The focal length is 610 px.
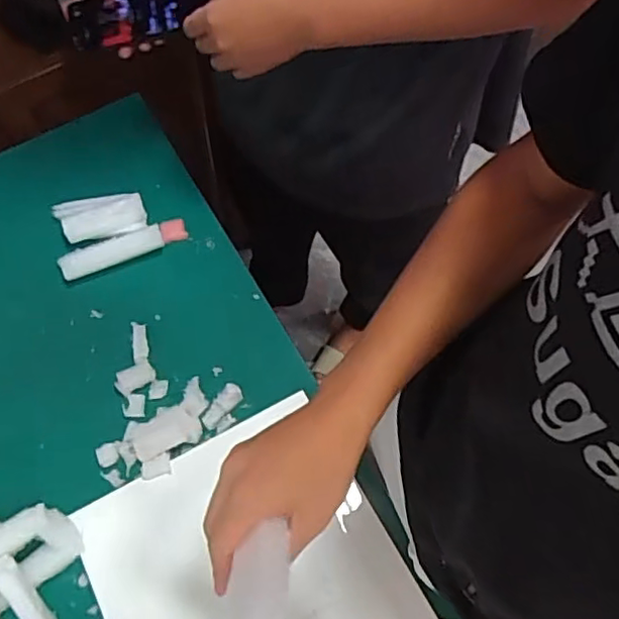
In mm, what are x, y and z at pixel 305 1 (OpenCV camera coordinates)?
(-5, -264, 523)

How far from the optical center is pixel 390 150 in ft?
2.370

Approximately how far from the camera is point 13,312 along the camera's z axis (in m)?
0.731

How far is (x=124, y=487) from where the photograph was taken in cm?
65.6

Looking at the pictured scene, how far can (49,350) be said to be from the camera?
28.57 inches

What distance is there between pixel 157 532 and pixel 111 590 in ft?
0.234

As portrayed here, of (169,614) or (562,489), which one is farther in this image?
(169,614)

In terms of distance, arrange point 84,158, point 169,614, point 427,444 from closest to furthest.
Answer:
point 427,444, point 169,614, point 84,158

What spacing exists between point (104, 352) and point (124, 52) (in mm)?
376

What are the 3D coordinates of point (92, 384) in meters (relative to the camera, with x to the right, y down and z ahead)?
(-0.263, 0.090, 0.719)

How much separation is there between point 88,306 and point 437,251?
1.598ft

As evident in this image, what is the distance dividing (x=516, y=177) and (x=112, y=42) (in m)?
0.564

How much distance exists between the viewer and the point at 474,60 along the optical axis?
628 millimetres

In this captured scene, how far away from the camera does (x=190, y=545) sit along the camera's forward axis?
648mm

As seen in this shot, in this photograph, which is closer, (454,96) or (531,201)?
(531,201)

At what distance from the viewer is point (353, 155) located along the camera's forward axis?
72.3cm

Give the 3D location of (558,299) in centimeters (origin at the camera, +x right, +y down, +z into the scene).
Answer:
(10.9, -0.5, 28.4)

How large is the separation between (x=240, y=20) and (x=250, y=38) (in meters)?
0.018

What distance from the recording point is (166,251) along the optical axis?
0.774 metres

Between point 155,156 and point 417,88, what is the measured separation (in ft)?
1.283

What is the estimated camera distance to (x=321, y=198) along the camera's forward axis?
0.814 meters

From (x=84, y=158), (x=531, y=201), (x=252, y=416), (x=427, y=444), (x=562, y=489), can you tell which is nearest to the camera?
(x=562, y=489)

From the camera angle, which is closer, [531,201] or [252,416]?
[531,201]
